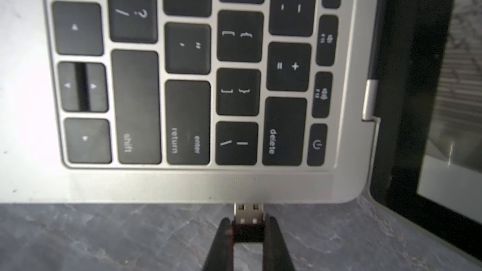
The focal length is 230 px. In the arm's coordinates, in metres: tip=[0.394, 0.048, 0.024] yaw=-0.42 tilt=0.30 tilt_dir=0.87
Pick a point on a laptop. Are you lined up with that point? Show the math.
Laptop: pixel (158, 54)
Going straight down, the gripper lands at: (245, 231)
Offset right in the picture ≈ -0.031 m
Offset up in the picture ≈ 0.068 m
Picture right, in the arm's axes = (cos(yaw), sin(yaw)) = (cos(-0.42), sin(-0.42)) = (0.913, -0.408)
Picture up, in the arm's axes = (-sin(yaw), cos(yaw)) = (0.408, 0.913)
Move = offset right × picture right + offset up × picture up = -0.031 × (0.913, -0.408) + 0.068 × (0.408, 0.913) = (-0.001, 0.075) m
Goal = tip + move = (0.394, 0.048) + (-0.001, 0.075) = (0.393, 0.123) m
Length of the move = √((-0.001)² + 0.075²) = 0.075 m
Lined up (within 0.02 m)? 0.075 ≥ 0.02, so no
